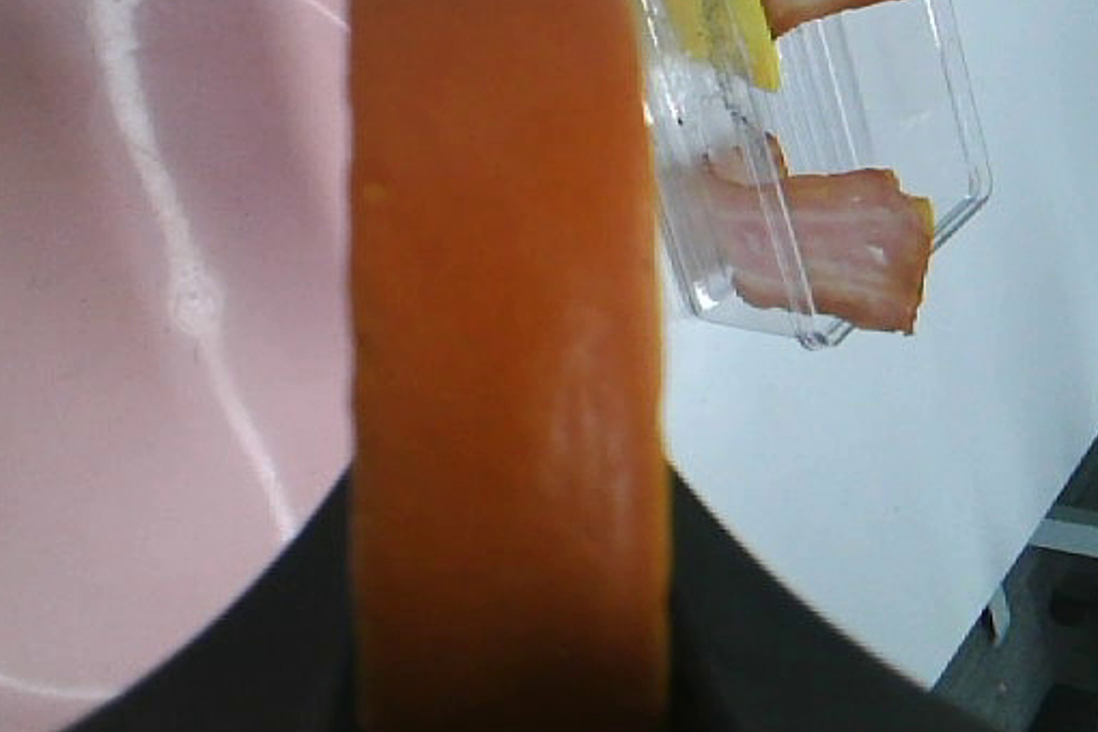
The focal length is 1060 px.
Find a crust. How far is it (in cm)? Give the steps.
Position in the image: (504, 289)
Opposite edges: (354, 335), (662, 335)
Apparent span = 662 − 354 = 308 px
Actual span ≈ 2.0 cm
Depth = focal length × actual span ÷ apparent span = 1060 × 2.0 ÷ 308 = 6.9 cm
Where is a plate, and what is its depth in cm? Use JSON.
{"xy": [9, 311], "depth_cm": 21.3}
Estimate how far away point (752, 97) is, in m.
0.305
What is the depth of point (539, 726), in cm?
6.8
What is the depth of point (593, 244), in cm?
6.6
